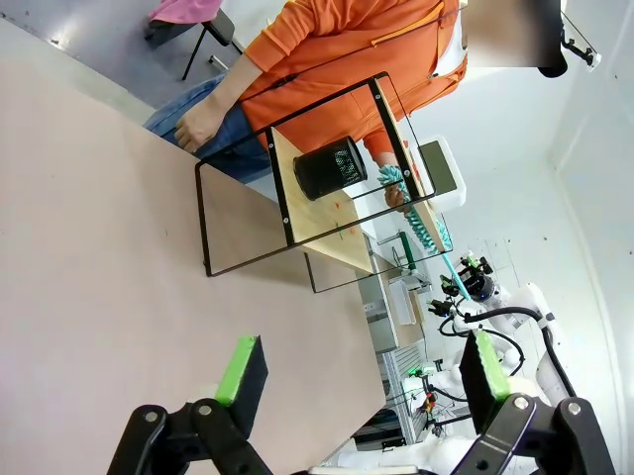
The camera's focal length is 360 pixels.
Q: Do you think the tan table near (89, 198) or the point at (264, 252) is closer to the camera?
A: The tan table near (89, 198), by the look of it.
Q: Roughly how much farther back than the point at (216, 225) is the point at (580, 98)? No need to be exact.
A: About 2.2 m.
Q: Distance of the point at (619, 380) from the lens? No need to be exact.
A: Roughly 2.8 m.
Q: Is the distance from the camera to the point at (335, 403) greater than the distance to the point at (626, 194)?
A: No.
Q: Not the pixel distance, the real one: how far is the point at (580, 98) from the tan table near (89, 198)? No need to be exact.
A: About 4.3 m, straight-line.
